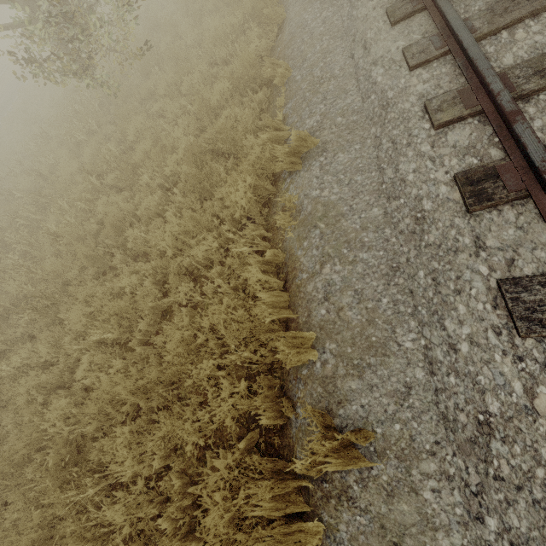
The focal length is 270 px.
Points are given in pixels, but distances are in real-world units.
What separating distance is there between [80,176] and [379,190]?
23.9ft

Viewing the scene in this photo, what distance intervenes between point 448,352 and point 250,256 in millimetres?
2376

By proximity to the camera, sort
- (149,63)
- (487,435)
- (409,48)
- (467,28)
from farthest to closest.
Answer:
(149,63) > (409,48) > (467,28) > (487,435)

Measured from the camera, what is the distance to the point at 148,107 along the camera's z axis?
784cm

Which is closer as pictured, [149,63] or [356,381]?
[356,381]

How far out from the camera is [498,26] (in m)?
2.83

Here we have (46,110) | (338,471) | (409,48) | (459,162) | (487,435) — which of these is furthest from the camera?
(46,110)

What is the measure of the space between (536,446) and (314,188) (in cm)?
292

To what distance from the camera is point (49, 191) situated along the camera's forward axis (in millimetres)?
7684

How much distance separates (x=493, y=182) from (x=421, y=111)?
3.95ft

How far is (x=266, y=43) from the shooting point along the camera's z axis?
5.91 meters

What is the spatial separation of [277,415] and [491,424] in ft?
5.91

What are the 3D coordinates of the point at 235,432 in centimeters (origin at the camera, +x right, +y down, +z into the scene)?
(-40, 174, 298)

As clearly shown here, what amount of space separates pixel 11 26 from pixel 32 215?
5.56 meters

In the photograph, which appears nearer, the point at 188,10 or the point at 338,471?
the point at 338,471

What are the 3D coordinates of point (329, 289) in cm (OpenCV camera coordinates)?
(57, 17, 276)

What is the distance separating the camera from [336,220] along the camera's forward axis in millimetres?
3037

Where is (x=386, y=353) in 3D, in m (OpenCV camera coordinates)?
(0.96, 0.68, 2.29)

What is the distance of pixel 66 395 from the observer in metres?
4.49

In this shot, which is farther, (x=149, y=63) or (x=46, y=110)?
(x=46, y=110)

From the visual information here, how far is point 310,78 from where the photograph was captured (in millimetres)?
4293

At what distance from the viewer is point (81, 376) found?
4.44m

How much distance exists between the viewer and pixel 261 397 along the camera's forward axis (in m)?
2.80
